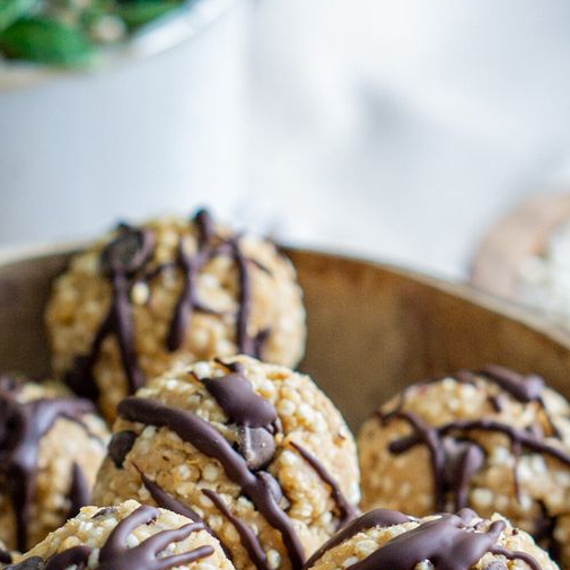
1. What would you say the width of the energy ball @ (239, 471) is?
3.5 cm
